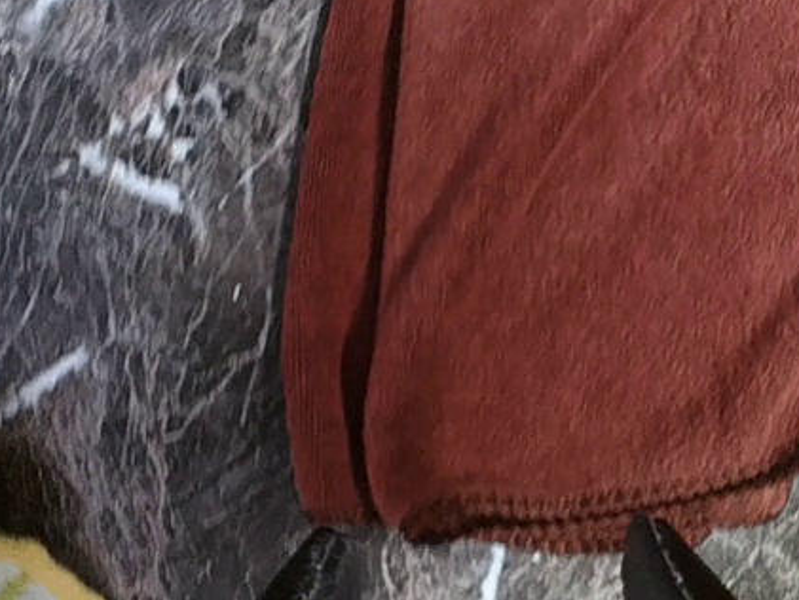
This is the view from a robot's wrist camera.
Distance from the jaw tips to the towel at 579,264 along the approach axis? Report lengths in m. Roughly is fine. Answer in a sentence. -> The along-axis distance from the fingertips to the towel at 579,264 works out to 0.08 m.
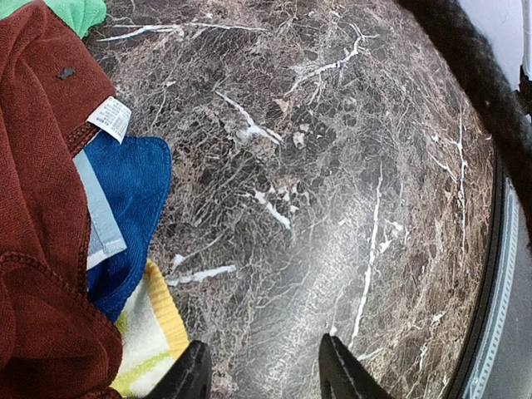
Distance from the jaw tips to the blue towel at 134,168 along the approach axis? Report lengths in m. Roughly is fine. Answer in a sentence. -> The along-axis distance from the fingertips to the blue towel at 134,168 works out to 0.12 m.
